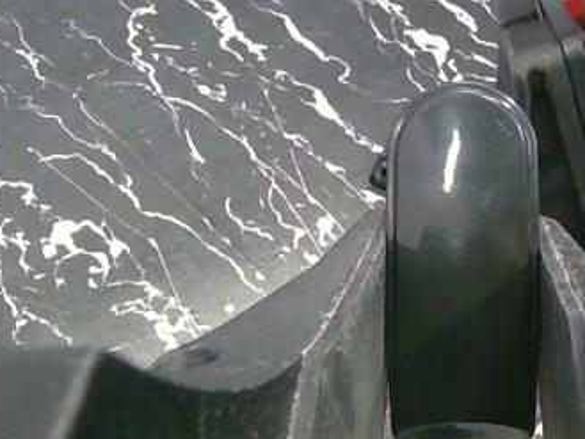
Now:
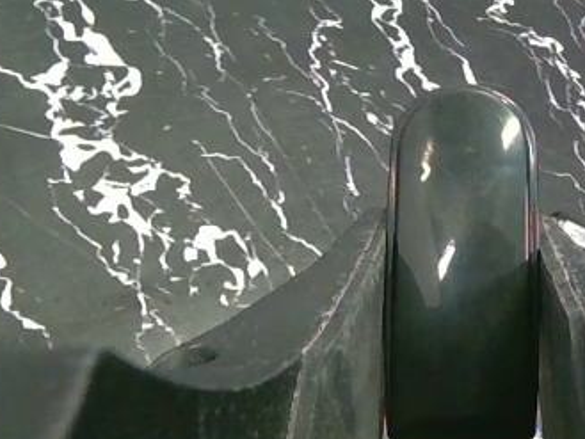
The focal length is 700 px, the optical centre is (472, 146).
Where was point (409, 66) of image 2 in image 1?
[232, 34]
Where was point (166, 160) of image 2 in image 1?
[4, 173]
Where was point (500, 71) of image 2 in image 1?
[323, 20]
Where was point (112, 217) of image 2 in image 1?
out of view
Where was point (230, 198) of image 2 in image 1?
[77, 192]
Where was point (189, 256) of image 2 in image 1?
[48, 253]
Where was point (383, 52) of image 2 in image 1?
[203, 27]
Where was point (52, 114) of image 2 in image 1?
out of view
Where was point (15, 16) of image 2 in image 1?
out of view
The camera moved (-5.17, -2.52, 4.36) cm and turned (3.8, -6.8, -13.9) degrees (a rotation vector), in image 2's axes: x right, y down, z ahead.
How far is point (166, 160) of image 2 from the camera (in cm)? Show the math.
In image 1: (4, 173)
Lens distortion: too large to triangulate
Depth ≈ 38.9 cm
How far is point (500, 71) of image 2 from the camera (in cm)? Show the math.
In image 1: (323, 20)
Lens distortion: small
With the camera's turn undone = (323, 20) rotated by (-3.8, 6.8, 13.9) degrees = (436, 47)
Shift in x = 436 - 500 = -64 px
Pixels from centre = 436 - 472 = -36 px
Depth = (focal length · move right - pixels from centre · move ahead) / shift = (700 · (-5.17) - (-36) · 4.36) / (-64) = (-3619 - (-156.96)) / (-64) = -3462.04 / (-64) = 54.1 cm
